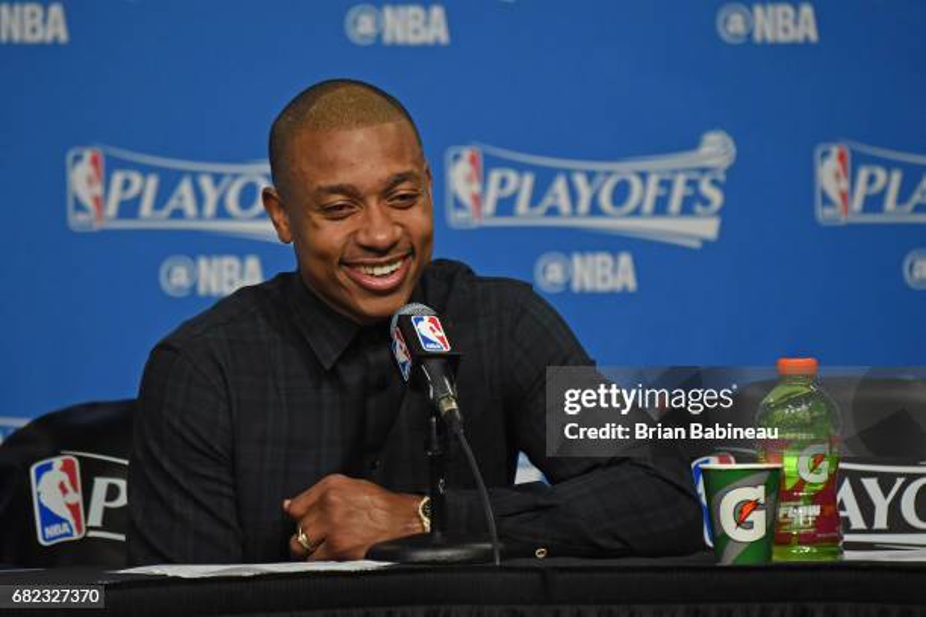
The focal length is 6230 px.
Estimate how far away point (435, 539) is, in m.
6.482
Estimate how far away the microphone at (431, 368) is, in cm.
648.0
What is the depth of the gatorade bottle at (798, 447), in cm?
649.5
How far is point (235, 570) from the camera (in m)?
6.380
